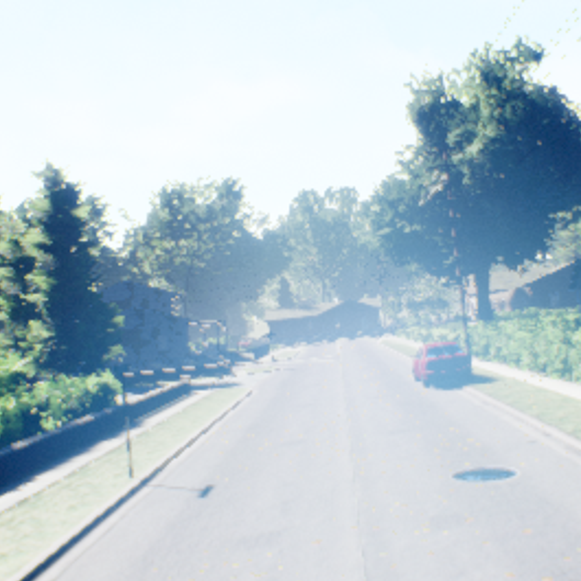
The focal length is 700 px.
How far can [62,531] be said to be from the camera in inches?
449

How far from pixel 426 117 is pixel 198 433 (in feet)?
143

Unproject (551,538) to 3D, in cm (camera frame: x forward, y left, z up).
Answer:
(854, -326, -308)

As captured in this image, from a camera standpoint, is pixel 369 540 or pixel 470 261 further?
pixel 470 261

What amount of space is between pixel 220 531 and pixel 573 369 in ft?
53.5

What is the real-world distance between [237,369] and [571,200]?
108 ft

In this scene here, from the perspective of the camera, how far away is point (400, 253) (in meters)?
60.0

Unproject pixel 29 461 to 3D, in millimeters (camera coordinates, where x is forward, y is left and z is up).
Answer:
(17675, 6313, -4201)

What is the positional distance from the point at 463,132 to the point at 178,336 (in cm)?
3574

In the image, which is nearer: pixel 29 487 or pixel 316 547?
pixel 316 547

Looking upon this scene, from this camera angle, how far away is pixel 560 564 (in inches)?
302

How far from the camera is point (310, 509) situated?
11263 millimetres

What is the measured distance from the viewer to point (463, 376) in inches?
1038

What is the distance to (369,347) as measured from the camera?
2792 inches

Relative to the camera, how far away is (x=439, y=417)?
63.4 feet

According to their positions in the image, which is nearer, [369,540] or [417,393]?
[369,540]

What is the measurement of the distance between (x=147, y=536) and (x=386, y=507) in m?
3.69

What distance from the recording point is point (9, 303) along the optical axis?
218 feet

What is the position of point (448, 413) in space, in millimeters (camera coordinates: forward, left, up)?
(19953, -4605, -3548)

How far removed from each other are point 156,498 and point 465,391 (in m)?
14.4

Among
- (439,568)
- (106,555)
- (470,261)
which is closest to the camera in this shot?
(439,568)

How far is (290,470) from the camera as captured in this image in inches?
572

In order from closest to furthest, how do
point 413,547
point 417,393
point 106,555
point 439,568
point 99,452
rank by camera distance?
point 439,568 < point 413,547 < point 106,555 < point 99,452 < point 417,393
